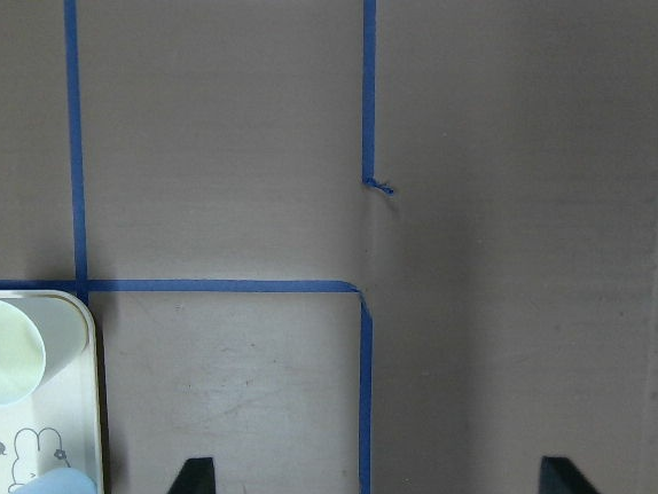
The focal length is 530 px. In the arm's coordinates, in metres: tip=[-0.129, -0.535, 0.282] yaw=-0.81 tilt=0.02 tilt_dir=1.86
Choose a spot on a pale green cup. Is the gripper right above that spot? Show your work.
Pale green cup: at (5, 357)
Going straight down, the gripper lands at: (363, 313)
Offset right in the image ≈ -0.294 m
Offset up in the image ≈ -0.031 m
Image right, in the arm's axes = (cos(yaw), sin(yaw)) = (cos(-0.81), sin(-0.81)) = (0.689, -0.724)
Image up, in the arm's axes = (-sin(yaw), cos(yaw)) = (0.724, 0.689)
Move = offset right · image right + offset up · image up = -0.294 · (0.689, -0.724) + (-0.031) · (0.724, 0.689) = (-0.225, 0.191) m
Target = tip + move = (-0.129, -0.535) + (-0.225, 0.191) = (-0.354, -0.344) m
Length of the move = √((-0.225)² + 0.191²) = 0.295 m
Lined up (within 0.02 m)? 0.295 ≥ 0.02, so no
